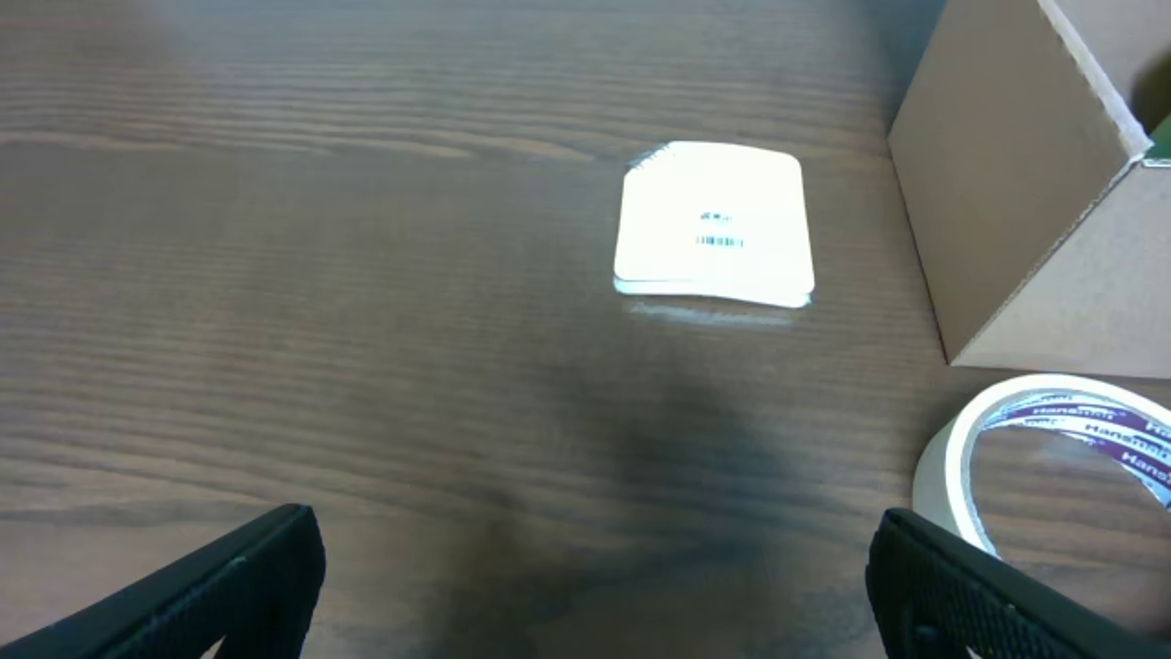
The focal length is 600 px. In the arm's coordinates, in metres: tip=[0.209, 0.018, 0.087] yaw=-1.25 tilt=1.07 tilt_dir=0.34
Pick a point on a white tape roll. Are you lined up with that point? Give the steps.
White tape roll: at (1074, 405)
Going straight down, the gripper lands at: (594, 635)
Error right in the picture ≈ 0.156 m
Error up in the picture ≈ 0.064 m
Picture right, in the arm's axes = (cos(yaw), sin(yaw)) = (cos(-1.25), sin(-1.25)) = (0.315, -0.949)
Picture up, in the arm's axes = (-sin(yaw), cos(yaw)) = (0.949, 0.315)
Move = error right · picture right + error up · picture up = 0.156 · (0.315, -0.949) + 0.064 · (0.949, 0.315) = (0.110, -0.128) m
Target = tip + move = (0.209, 0.018) + (0.110, -0.128) = (0.319, -0.110) m
Distance to move = √(0.110² + (-0.128)²) = 0.169 m
Lined up (within 0.02 m)? 0.169 ≥ 0.02, so no
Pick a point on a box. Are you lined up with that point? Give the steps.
Box: at (1034, 108)
Going straight down, the gripper lands at: (594, 635)
Error right in the picture ≈ 0.134 m
Error up in the picture ≈ 0.130 m
Picture right, in the arm's axes = (cos(yaw), sin(yaw)) = (cos(-1.25), sin(-1.25)) = (0.315, -0.949)
Picture up, in the arm's axes = (-sin(yaw), cos(yaw)) = (0.949, 0.315)
Move = error right · picture right + error up · picture up = 0.134 · (0.315, -0.949) + 0.130 · (0.949, 0.315) = (0.166, -0.086) m
Target = tip + move = (0.209, 0.018) + (0.166, -0.086) = (0.375, -0.068) m
Distance to move = √(0.166² + (-0.086)²) = 0.187 m
Lined up (within 0.02 m)? 0.187 ≥ 0.02, so no
